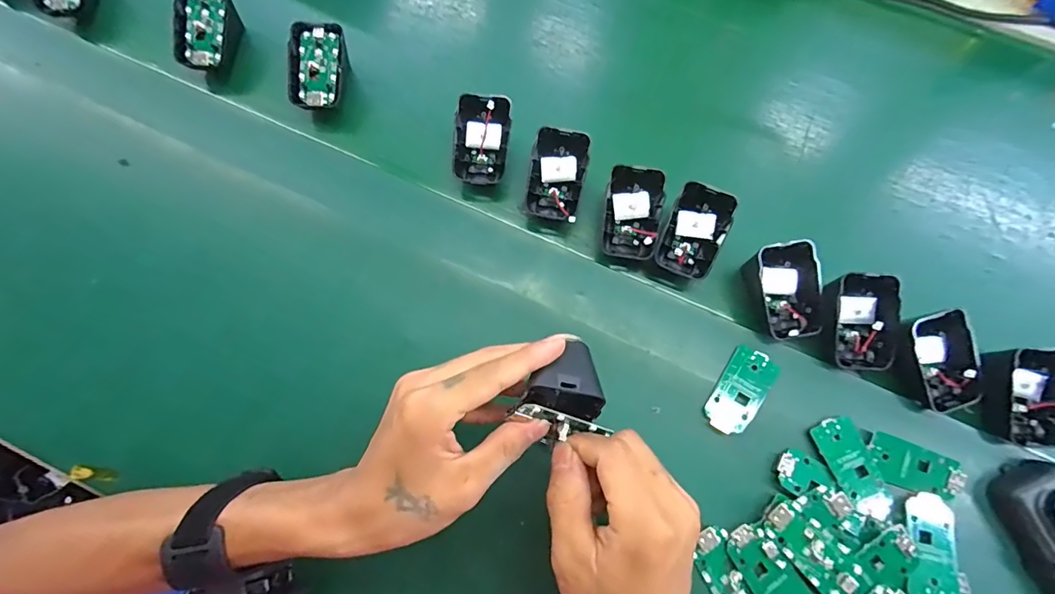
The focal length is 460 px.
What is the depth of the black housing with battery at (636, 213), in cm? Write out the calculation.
Edges: (638, 167), (626, 260)
True size ≈ 7.4 cm
Size in pixels = √((638 - 626)² + (260 - 167)²) = 94 px
Distance from the camera = focal length · true size / size in pixels = 460 · 7.4 / 94 = 36.2 cm
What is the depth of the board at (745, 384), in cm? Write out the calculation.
Edges: (762, 352), (718, 431)
True size ≈ 6.5 cm
Size in pixels = √((762 - 718)² + (431 - 352)²) = 90 px
Distance from the camera = focal length · true size / size in pixels = 460 · 6.5 / 90 = 33.2 cm
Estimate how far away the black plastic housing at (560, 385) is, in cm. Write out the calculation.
Edges: (516, 405), (604, 405)
True size ≈ 4.9 cm
Size in pixels = 604 - 516 = 88 px
Distance from the camera = focal length · true size / size in pixels = 460 · 4.9 / 88 = 25.6 cm
